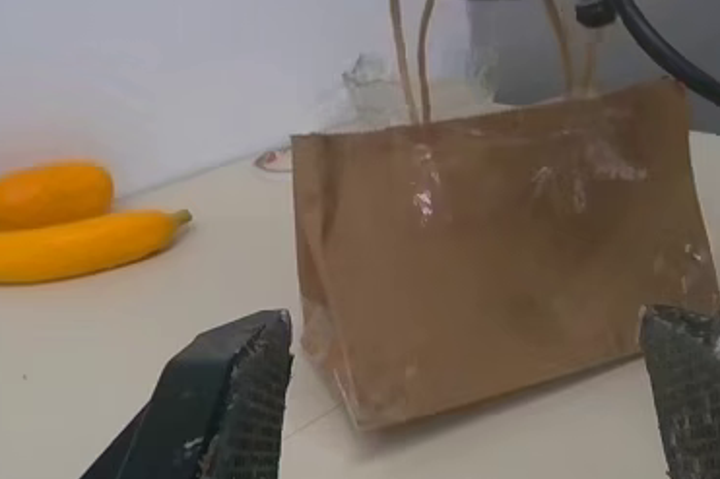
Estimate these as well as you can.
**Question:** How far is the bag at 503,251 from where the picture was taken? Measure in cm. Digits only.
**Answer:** 34.1

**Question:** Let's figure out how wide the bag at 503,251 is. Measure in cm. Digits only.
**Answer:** 12.3

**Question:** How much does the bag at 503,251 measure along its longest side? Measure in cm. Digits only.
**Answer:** 19.9

